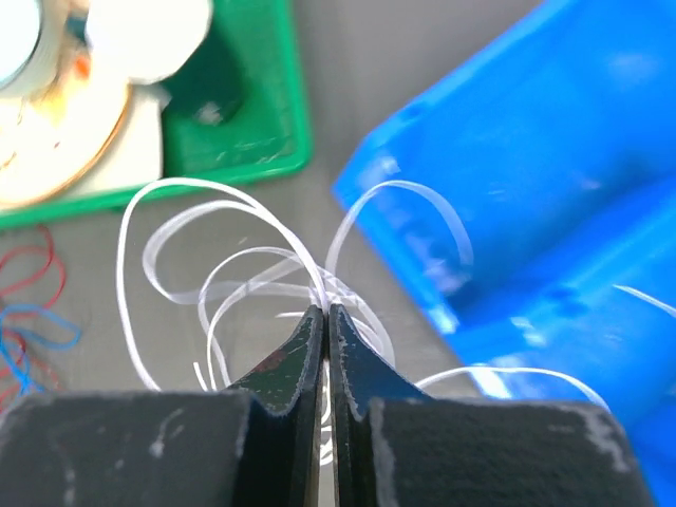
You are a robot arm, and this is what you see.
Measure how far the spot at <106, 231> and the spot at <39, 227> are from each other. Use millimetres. Estimated: 68 mm.
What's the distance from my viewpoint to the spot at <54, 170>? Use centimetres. Around 36.2 cm.
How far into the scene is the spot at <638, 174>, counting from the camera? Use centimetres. The camera is 34.1 cm from the spot at <638, 174>.
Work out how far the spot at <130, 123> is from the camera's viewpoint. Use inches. It's about 14.2 in away.
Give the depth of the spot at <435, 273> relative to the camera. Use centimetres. Looks like 35.4 cm.
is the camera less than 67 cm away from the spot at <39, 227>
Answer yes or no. yes
